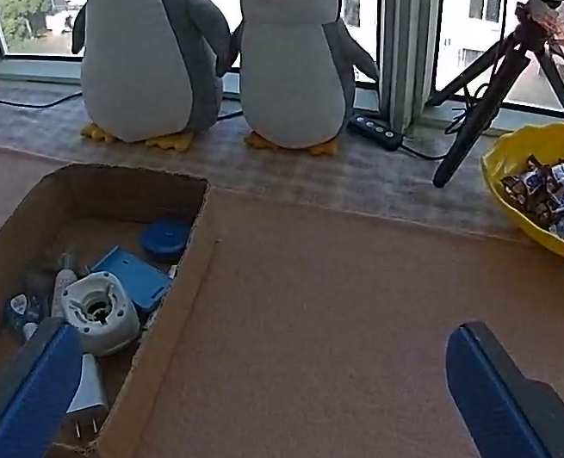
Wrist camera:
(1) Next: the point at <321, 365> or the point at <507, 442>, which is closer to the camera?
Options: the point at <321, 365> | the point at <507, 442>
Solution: the point at <507, 442>
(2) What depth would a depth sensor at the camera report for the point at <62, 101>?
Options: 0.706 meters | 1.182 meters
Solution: 0.706 meters
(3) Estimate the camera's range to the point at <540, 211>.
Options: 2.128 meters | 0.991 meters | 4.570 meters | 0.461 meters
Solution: 0.461 meters
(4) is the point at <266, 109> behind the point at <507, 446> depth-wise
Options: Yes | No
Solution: Yes
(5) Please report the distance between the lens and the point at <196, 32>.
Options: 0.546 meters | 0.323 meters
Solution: 0.546 meters
